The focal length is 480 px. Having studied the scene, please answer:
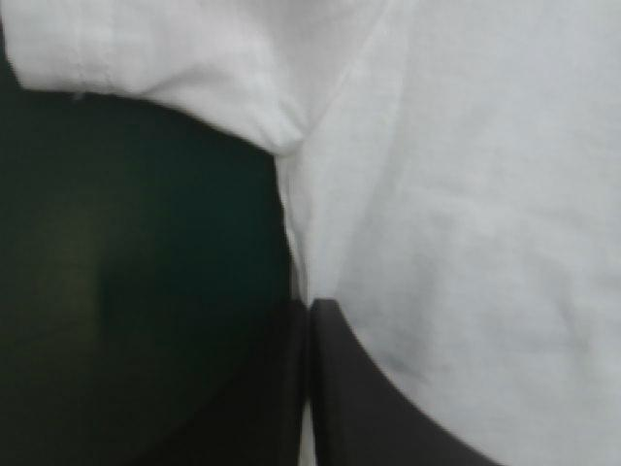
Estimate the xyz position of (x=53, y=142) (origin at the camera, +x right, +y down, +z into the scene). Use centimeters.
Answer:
(-5.9, -1.6, 11.2)

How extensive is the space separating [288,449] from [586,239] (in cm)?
10.6

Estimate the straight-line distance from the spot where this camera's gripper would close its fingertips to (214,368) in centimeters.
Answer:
2.8

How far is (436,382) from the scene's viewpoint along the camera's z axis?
13.0 centimetres

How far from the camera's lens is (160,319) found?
122mm

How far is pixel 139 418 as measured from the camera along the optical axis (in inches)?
4.97

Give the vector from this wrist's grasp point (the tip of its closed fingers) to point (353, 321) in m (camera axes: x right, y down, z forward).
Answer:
(0.011, -0.001, 0.008)

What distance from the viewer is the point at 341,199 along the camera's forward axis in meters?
0.12

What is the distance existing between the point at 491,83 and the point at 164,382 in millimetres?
115

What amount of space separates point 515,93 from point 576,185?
3.0 cm

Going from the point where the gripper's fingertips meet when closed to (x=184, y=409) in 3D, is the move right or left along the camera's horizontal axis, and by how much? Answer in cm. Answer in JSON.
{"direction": "left", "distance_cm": 3.3}

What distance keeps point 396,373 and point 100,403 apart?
78 millimetres

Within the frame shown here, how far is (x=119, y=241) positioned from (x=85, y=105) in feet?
0.11

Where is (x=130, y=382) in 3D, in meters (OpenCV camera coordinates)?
(-0.045, 0.045, 0.124)

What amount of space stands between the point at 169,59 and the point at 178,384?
81 mm

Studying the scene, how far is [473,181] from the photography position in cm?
12.7

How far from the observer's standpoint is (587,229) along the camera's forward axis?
0.13m

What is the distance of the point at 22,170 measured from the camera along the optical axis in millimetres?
113

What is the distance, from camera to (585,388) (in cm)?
13.3

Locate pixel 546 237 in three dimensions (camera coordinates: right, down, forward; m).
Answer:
(0.065, 0.008, 0.130)

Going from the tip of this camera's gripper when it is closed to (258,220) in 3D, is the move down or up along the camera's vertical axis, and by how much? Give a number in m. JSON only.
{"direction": "up", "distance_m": 0.029}

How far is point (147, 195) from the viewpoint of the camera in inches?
4.55
